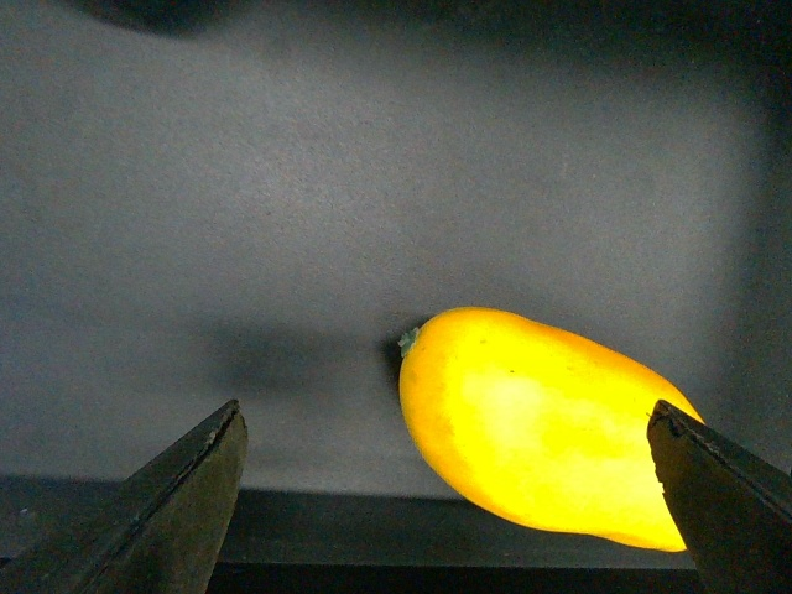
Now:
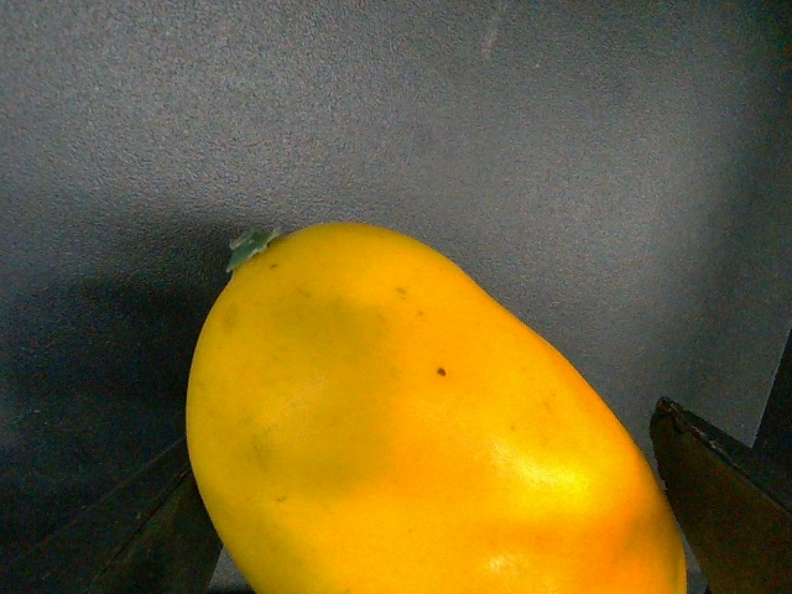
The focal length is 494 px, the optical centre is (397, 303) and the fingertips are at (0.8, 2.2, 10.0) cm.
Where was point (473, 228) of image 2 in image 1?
[567, 274]
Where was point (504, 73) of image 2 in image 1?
[575, 184]
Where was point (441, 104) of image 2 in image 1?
[540, 207]
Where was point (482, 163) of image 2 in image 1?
[568, 236]
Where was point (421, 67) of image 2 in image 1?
[526, 190]
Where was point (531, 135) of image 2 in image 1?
[596, 216]
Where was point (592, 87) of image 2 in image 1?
[630, 182]
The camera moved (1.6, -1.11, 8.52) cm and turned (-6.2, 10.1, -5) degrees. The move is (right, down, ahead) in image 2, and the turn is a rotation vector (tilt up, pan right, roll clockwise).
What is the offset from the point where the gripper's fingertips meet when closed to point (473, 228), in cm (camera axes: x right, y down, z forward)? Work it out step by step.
In image 1: (567, 274)
Lens distortion: small
Corrected for the turn = (567, 274) rotated by (6.2, -10.1, 5) degrees = (480, 233)
Disparity in x = 480 − 473 = 7 px, too small to triangulate
Depth ≈ 11.4 cm
Right of the camera = (x − centre x) × depth ÷ focal length = (473 − 397) × 11.4 ÷ 494 = 1.8 cm
Down from the camera = (y − centre y) × depth ÷ focal length = (228 − 303) × 11.4 ÷ 494 = -1.7 cm
From the fingertips = (right, down, depth) − fingertips = (1.8, -1.7, 11.4) − (0.8, 2.2, 10.0) = (1.0, -3.9, 1.4) cm
Between the fingers? no
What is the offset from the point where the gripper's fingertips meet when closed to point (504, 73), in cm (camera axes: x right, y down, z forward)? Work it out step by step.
In image 1: (575, 184)
Lens distortion: small
Corrected for the turn = (575, 184) rotated by (6.2, -10.1, 5) degrees = (497, 145)
Disparity in y = 145 − 73 = 72 px
Pixels from centre = 145 − 303 = -158 px
Depth = (focal length × move down − pixels from centre × move ahead) ÷ disparity = (494 × (-1.11) − (-158) × 8.52) ÷ 72 = (-548.34 − (-1346.16)) ÷ 72 = 797.82 ÷ 72 = 11.1 cm
Right of the camera = (x − centre x) × depth ÷ focal length = (504 − 397) × 11.1 ÷ 494 = 2.4 cm
Down from the camera = (y − centre y) × depth ÷ focal length = (73 − 303) × 11.1 ÷ 494 = -5.2 cm
From the fingertips = (right, down, depth) − fingertips = (2.4, -5.2, 11.1) − (0.8, 2.2, 10.0) = (1.6, -7.4, 1.1) cm
Between the fingers? no
